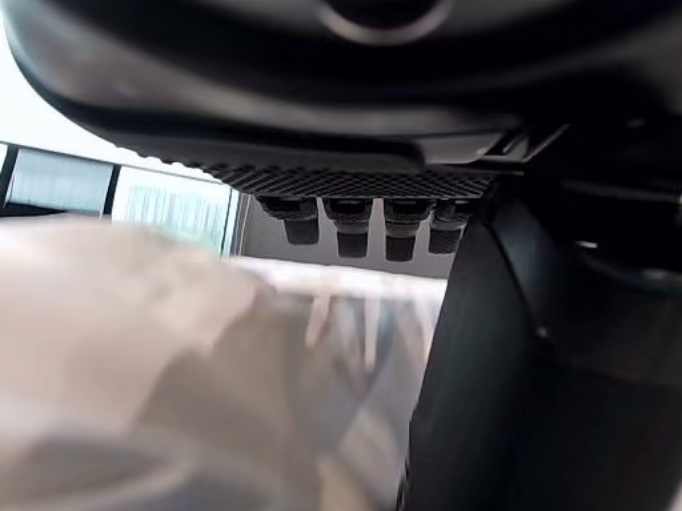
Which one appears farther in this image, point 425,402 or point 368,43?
point 425,402

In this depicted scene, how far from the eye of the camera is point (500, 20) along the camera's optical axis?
0.044 metres

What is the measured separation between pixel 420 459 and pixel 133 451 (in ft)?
0.300

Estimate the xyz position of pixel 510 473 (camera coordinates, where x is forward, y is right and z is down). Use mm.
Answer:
(49, 22, 28)

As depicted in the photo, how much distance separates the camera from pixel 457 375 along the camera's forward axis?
0.196 feet

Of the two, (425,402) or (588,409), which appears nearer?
(588,409)

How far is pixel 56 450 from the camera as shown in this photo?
11.8cm

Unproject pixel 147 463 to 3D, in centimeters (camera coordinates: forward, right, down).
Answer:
(11.7, -5.4, 5.9)

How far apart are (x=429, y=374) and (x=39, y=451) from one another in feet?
0.376

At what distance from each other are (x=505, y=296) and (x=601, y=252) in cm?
1.3

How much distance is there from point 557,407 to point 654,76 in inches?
1.61

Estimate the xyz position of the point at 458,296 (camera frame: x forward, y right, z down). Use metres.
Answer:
(0.063, 0.019, 0.007)

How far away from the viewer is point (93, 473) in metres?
0.113

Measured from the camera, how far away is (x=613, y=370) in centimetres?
4.1

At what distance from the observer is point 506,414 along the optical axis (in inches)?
1.92

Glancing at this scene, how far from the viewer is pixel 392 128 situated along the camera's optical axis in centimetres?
5.5

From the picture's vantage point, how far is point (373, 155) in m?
0.060

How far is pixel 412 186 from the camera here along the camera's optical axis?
72mm

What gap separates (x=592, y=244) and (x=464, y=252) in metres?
0.020

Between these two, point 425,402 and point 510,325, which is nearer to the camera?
point 510,325

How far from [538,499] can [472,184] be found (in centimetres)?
4.8
